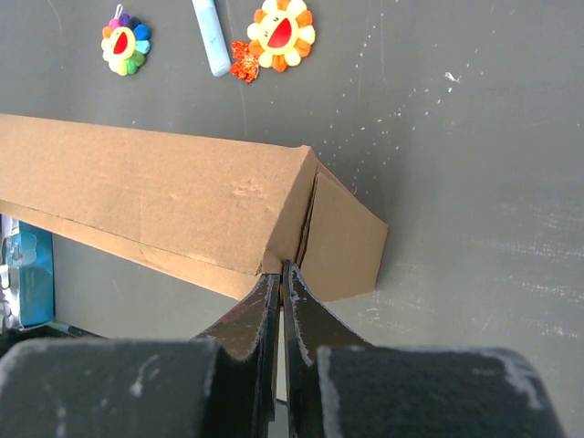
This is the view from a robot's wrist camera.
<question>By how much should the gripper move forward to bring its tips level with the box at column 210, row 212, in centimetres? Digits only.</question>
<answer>1.7</answer>
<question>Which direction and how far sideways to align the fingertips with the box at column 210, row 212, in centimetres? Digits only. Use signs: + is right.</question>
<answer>-3.0</answer>
